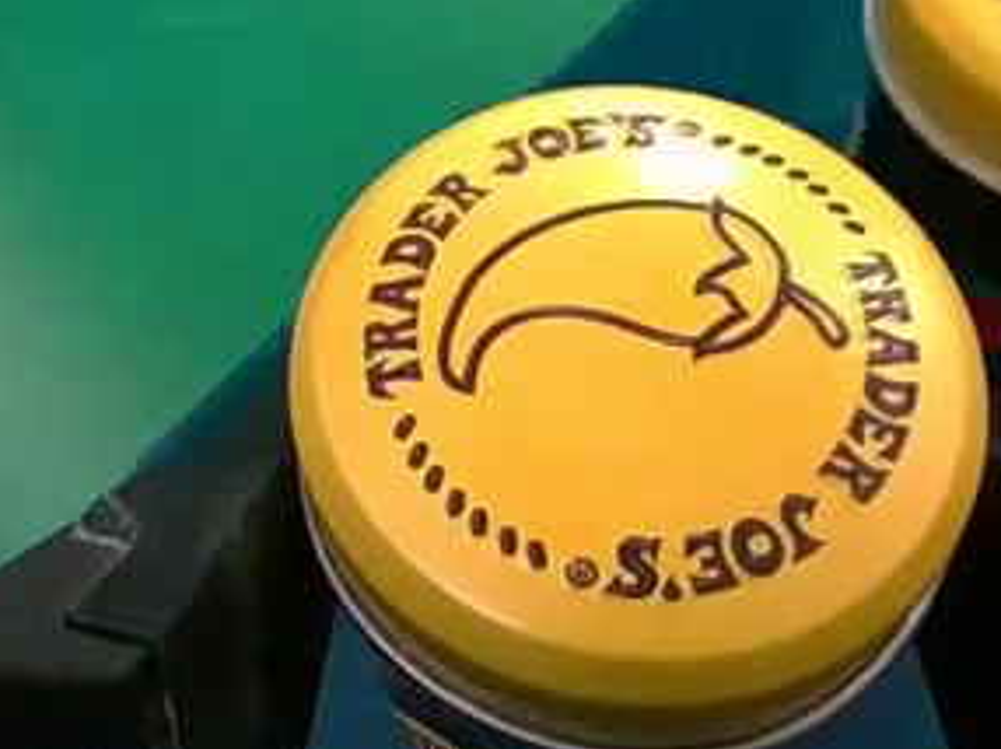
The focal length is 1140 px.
the yellow-lidded jar at (631, 411) width estimate ... 4.8 cm
the yellow-lidded jar at (631, 411) depth value ... 7.6 cm
